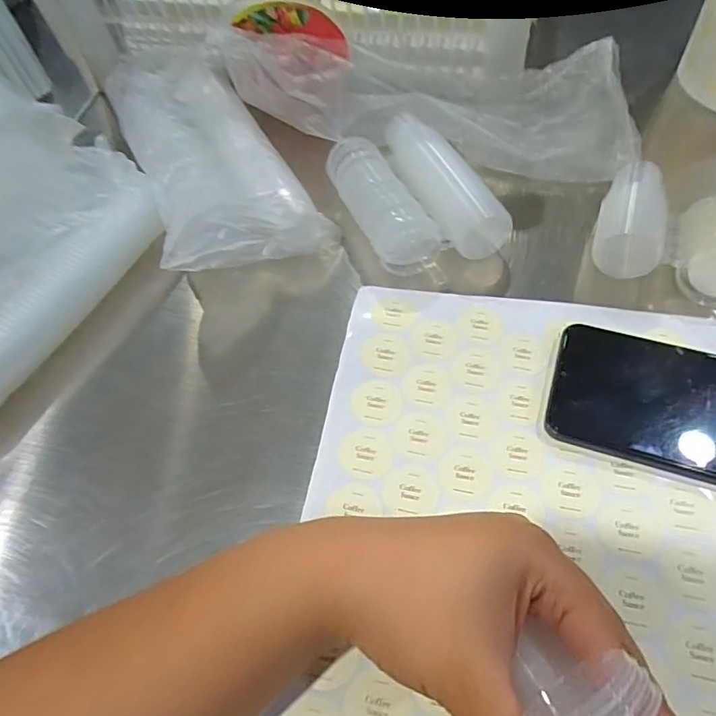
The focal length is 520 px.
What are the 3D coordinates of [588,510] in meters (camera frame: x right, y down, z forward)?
(0.117, 0.078, 0.266)

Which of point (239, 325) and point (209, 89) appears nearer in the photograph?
point (239, 325)

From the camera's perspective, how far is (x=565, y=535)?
260 millimetres

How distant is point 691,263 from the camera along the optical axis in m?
0.318

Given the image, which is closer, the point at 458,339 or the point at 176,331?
the point at 458,339

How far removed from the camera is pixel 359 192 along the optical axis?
365mm

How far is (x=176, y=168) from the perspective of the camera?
1.256ft

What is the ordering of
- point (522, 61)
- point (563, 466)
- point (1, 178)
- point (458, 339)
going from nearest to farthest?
point (563, 466)
point (458, 339)
point (1, 178)
point (522, 61)

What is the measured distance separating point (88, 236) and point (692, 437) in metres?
0.388

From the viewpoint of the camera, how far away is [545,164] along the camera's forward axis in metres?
0.401

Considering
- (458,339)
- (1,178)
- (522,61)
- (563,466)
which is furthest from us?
(522,61)

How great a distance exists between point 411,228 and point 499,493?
0.576 feet

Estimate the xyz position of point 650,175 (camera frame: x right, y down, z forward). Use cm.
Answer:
(19.8, -12.3, 35.3)

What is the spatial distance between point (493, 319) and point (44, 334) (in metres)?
0.286

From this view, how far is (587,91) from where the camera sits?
396 mm

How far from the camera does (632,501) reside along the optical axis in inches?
10.47

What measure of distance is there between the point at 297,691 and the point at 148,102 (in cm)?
43.4

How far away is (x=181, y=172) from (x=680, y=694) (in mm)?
413

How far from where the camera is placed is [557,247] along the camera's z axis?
36.5 cm

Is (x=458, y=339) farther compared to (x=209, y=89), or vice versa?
(x=209, y=89)

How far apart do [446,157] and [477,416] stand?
194 mm

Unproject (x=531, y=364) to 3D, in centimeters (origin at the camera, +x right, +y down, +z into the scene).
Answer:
(10.2, 0.4, 30.9)

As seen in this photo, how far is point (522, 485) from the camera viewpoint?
276 millimetres
